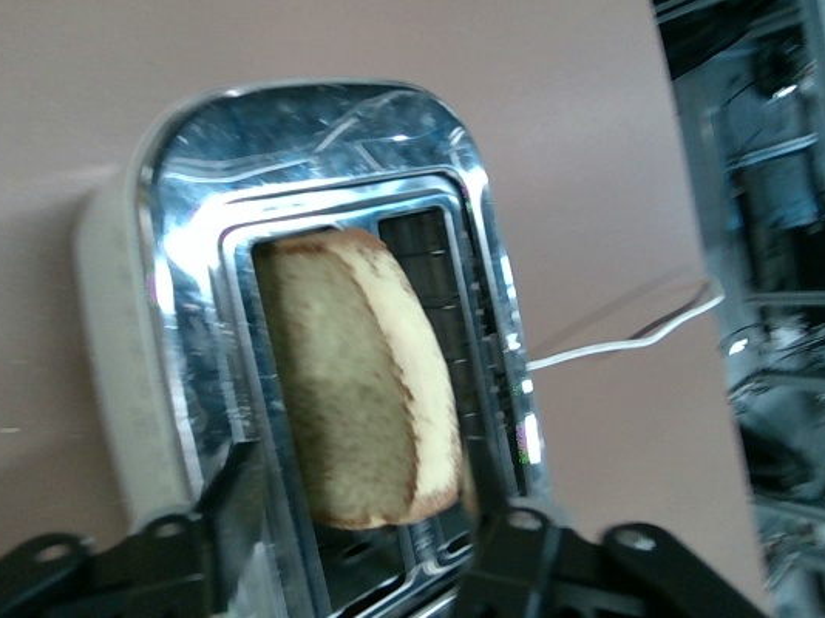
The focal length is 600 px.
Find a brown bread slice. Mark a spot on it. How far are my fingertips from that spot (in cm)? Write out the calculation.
Where the fingertips would meet: at (362, 467), depth ≈ 16.4 cm
Brown bread slice: at (360, 388), depth ≈ 19.2 cm
Forward = object depth - fingertip depth = 19.2 - 16.4 = 2.8 cm
Right of the fingertips ≈ -0.3 cm
Down from the fingertips ≈ -1.5 cm
Straight-line distance = √(forward² + right² + down²) = √(2.8² + (-0.3)² + (-1.5)²) = 3.2 cm
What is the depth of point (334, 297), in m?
0.193
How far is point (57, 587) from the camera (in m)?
0.098
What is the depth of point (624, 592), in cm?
9.7
